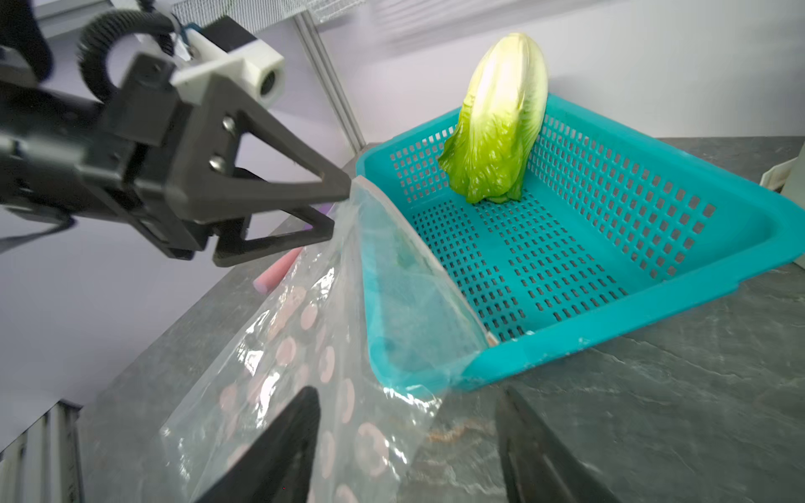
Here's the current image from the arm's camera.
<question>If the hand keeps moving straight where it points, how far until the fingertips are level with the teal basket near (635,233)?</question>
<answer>175 millimetres</answer>
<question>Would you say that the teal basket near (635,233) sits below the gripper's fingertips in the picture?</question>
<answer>no</answer>
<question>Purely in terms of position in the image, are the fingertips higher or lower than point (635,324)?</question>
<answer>lower</answer>
